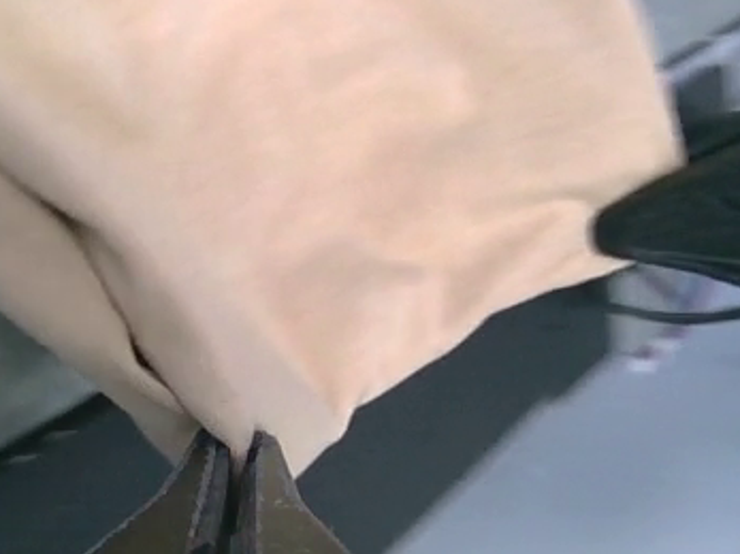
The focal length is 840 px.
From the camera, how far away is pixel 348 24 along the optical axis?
0.780 ft

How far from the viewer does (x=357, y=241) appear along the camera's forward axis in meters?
0.227

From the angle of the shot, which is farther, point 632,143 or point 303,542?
point 632,143

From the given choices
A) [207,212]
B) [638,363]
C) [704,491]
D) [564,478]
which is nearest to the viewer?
[207,212]

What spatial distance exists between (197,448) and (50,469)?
0.094 metres

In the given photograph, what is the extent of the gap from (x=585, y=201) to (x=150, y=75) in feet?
0.415

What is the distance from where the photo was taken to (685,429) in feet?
1.835

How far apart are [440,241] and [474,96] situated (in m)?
0.043

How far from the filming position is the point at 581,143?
24.7cm

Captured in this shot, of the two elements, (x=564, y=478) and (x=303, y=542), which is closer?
(x=303, y=542)

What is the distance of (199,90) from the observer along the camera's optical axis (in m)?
0.205

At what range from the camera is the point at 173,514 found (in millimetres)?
97

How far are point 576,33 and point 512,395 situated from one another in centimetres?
17.4

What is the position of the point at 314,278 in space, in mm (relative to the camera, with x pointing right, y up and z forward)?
(-15, -1, 216)

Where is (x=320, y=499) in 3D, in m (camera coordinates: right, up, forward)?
(-0.017, -0.077, 0.284)

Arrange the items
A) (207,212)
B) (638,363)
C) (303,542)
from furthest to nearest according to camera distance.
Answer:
(638,363) > (207,212) > (303,542)

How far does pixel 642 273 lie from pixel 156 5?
330mm

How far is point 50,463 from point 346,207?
0.103 m

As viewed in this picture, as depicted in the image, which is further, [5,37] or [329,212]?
[329,212]

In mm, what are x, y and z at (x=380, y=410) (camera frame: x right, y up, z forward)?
(4, -49, 305)

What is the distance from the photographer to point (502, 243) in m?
0.245

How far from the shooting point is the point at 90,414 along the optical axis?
0.694 ft

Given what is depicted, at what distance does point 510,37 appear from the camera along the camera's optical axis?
25.1 centimetres
